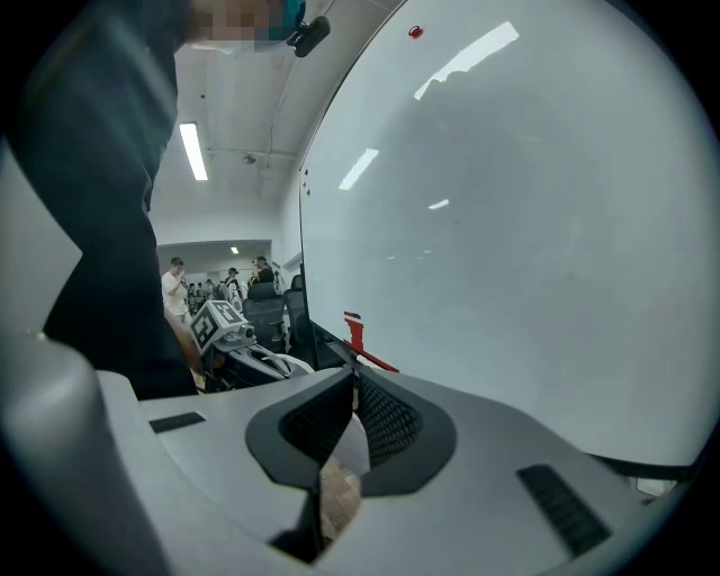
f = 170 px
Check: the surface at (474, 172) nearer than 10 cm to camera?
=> No
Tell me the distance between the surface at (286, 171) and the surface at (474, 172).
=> 341.1 cm
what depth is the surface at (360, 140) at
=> 34.2 cm
